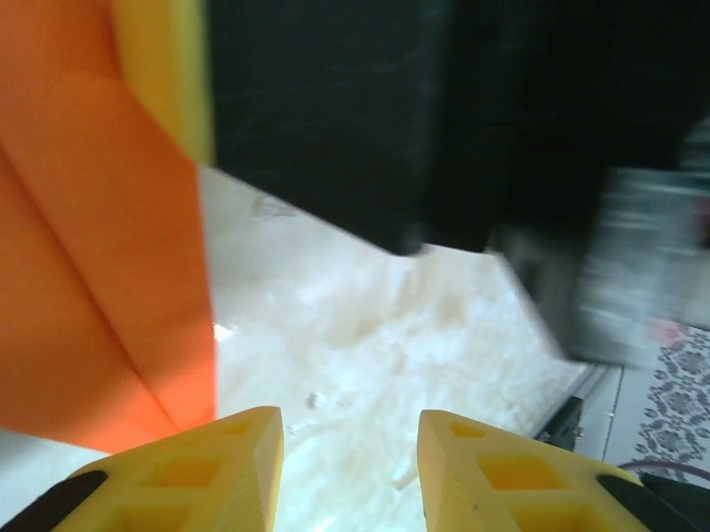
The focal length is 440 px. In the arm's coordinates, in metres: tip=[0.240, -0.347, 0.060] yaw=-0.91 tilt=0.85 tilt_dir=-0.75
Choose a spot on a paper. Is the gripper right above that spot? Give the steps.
Paper: at (100, 278)
Spot straight below the gripper: (232, 356)
Gap right in the picture ~ -0.029 m
Gap up in the picture ~ 0.031 m
Picture right, in the arm's axes = (cos(yaw), sin(yaw)) = (cos(-0.91), sin(-0.91)) = (0.614, -0.790)
Picture up, in the arm's axes = (-sin(yaw), cos(yaw)) = (0.790, 0.614)
Move = gap right * picture right + gap up * picture up = -0.029 * (0.614, -0.790) + 0.031 * (0.790, 0.614) = (0.007, 0.042) m
Goal = tip + move = (0.240, -0.347) + (0.007, 0.042) = (0.247, -0.305) m
Length of the move = sqrt(0.007**2 + 0.042**2) = 0.043 m
Lined up (within 0.02 m)? 0.043 >= 0.02, so no
